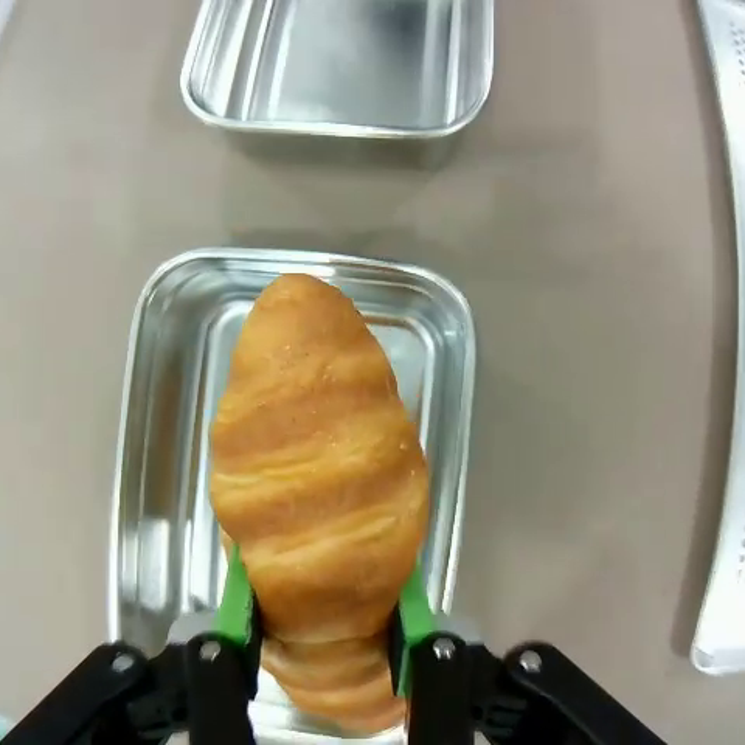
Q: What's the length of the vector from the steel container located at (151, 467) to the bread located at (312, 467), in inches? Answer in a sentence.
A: The actual distance between the steel container located at (151, 467) and the bread located at (312, 467) is close to 5.2 inches.
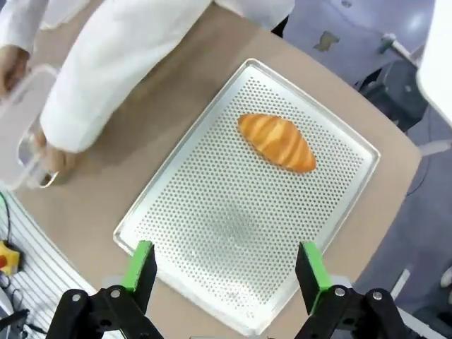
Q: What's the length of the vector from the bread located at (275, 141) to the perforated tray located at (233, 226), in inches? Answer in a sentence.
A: The actual distance between the bread located at (275, 141) and the perforated tray located at (233, 226) is close to 6.0 inches.
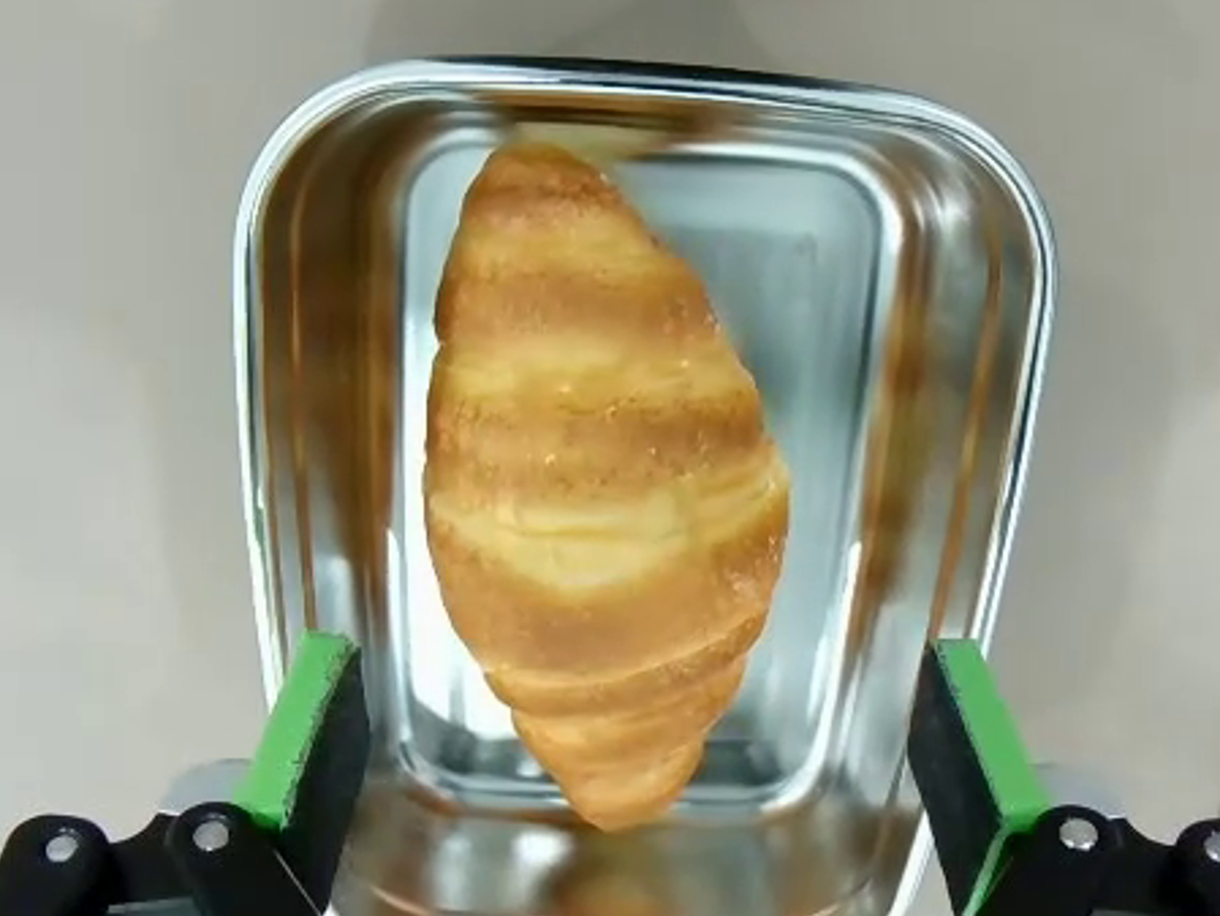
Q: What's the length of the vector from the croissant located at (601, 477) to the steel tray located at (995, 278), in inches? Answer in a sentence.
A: The actual distance between the croissant located at (601, 477) and the steel tray located at (995, 278) is close to 2.9 inches.
